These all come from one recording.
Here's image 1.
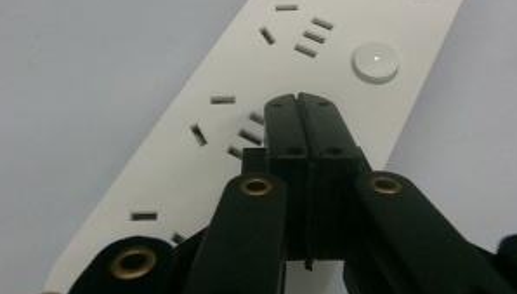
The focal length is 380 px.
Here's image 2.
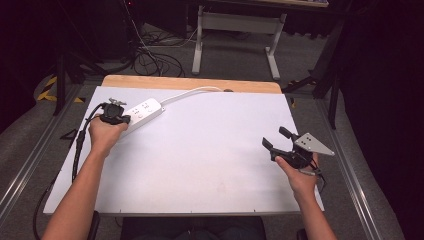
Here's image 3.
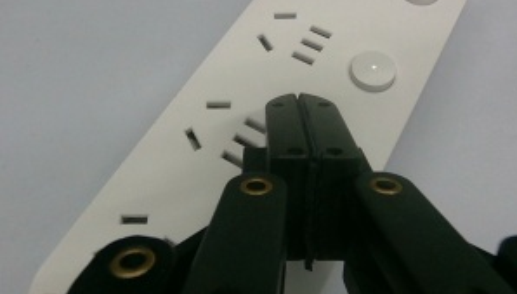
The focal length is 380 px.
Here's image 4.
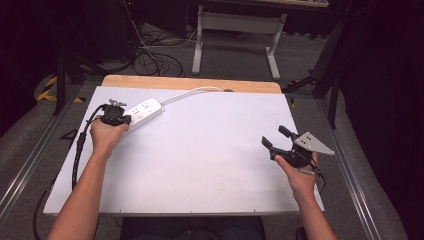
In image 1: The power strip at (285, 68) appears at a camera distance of 124 mm.
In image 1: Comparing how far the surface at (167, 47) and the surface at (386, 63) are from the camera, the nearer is the surface at (386, 63).
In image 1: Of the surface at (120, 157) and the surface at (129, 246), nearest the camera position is the surface at (129, 246).
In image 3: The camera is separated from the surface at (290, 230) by 82 mm.
